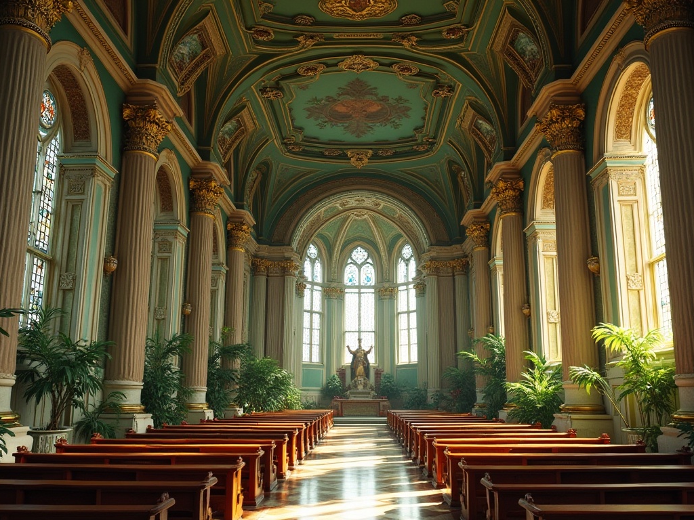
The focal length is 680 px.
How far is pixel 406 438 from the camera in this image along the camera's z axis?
15935 mm

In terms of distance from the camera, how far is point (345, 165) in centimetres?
2824

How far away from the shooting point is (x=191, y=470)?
6.56 meters

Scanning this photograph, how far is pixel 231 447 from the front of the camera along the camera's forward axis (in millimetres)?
8701

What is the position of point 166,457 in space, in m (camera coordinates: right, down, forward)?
(-1.95, 2.14, 7.38)

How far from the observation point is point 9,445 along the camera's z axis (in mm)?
8277

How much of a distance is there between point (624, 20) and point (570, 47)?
9.23ft

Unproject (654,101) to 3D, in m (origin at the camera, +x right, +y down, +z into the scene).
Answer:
(4.35, -2.24, 9.56)

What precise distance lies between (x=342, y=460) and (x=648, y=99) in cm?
896

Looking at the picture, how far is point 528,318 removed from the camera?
17654 mm

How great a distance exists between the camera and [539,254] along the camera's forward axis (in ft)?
55.4

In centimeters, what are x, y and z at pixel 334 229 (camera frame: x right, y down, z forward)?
(-70, -168, 3795)

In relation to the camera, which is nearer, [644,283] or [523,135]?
[644,283]

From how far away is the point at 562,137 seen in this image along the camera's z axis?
13.7 m

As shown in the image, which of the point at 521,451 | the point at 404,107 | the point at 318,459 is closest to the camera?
the point at 521,451

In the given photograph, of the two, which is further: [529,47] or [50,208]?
[529,47]

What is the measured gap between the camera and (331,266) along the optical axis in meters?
38.5

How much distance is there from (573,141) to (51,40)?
9623mm

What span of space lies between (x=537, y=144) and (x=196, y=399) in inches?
419

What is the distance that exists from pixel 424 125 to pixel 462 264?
6.33 m

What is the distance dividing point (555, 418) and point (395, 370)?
24142 mm

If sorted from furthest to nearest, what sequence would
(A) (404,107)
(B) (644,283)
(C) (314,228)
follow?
(C) (314,228)
(A) (404,107)
(B) (644,283)

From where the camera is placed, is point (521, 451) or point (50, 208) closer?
point (521, 451)
